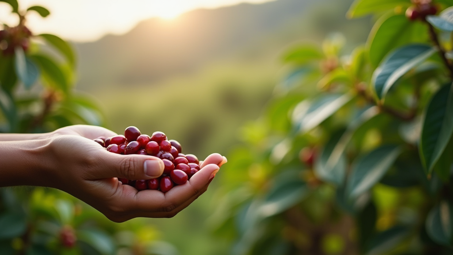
1. Depth to the green leaf at column 399, row 66, please. Report lengths in centimetres.
72.8
